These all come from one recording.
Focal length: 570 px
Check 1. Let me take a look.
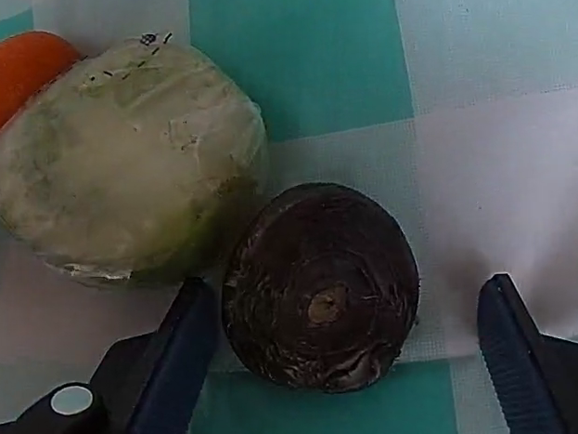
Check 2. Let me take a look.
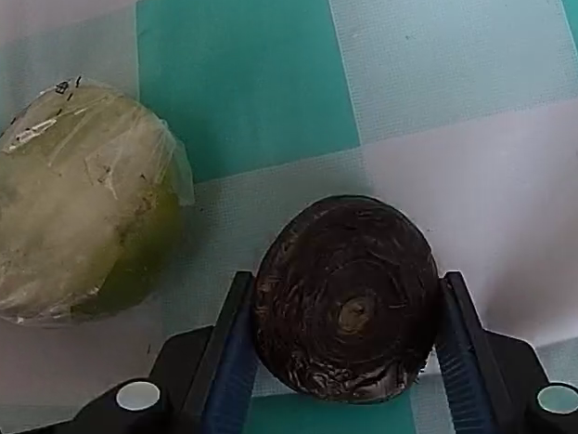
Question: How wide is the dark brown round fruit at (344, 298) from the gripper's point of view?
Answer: 3.7cm

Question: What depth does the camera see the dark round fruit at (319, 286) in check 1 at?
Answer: 10.4cm

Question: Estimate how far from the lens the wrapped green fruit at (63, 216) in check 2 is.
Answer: 11.1cm

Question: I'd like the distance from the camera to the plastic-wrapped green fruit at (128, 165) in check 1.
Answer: 11.0cm

